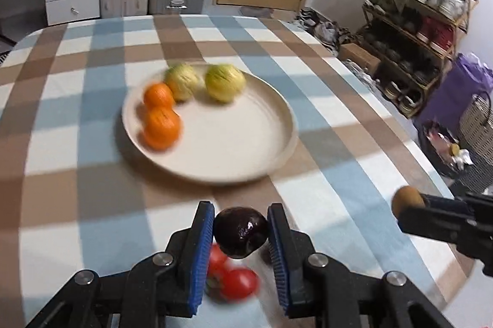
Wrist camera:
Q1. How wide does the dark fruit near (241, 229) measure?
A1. approx. 0.024 m

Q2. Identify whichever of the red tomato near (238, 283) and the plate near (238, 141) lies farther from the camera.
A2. the plate

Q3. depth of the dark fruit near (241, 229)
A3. approx. 0.112 m

